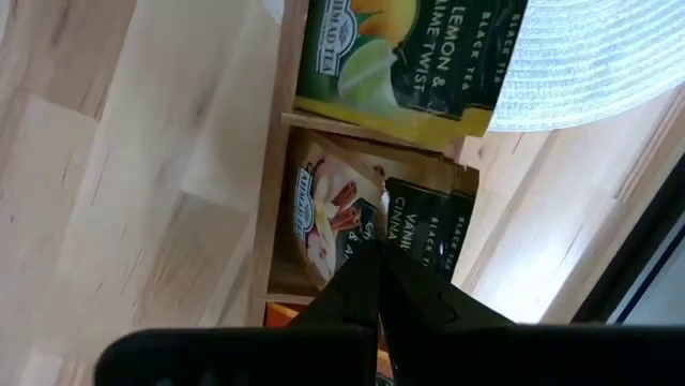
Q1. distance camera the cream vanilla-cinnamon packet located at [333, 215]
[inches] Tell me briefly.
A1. 4.8 in or so.

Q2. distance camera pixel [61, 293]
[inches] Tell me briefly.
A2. 7.2 in or so.

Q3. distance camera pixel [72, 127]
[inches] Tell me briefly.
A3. 6.4 in or so.

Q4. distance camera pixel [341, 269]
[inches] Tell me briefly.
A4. 3.2 in or so.

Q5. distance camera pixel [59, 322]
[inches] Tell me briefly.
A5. 7.4 in or so.

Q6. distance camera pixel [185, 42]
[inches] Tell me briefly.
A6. 6.3 in or so.

